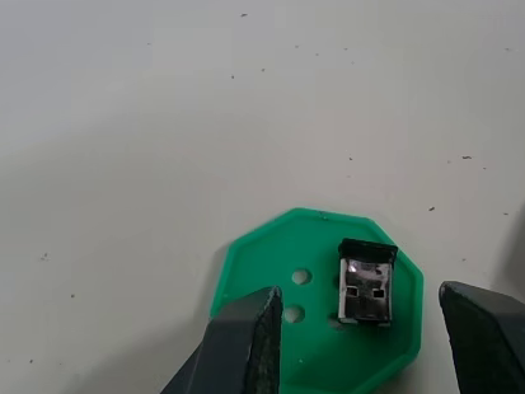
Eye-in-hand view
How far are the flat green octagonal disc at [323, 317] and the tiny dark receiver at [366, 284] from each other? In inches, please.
About 0.5 in

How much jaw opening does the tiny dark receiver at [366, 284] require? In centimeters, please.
About 1.2 cm

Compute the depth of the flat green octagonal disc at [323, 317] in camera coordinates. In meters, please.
About 0.113 m

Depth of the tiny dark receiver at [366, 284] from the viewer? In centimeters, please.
About 11.4 cm

